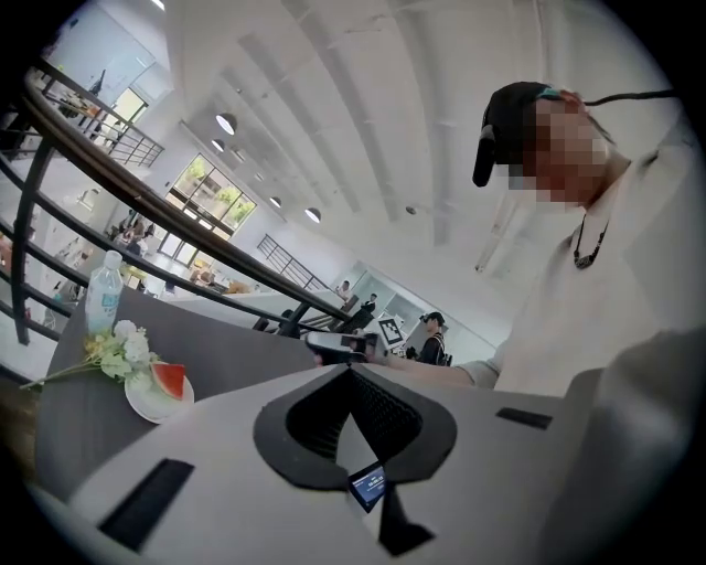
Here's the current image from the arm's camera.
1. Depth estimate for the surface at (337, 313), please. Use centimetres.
Close to 129.0 centimetres.
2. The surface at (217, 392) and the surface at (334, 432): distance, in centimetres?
It's about 43.9 centimetres.
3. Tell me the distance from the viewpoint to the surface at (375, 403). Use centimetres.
Roughly 8.0 centimetres from the viewpoint.
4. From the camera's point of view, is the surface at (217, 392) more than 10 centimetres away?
yes
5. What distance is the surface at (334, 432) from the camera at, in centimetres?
Approximately 8.2 centimetres.
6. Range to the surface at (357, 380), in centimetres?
About 9.7 centimetres from the camera.
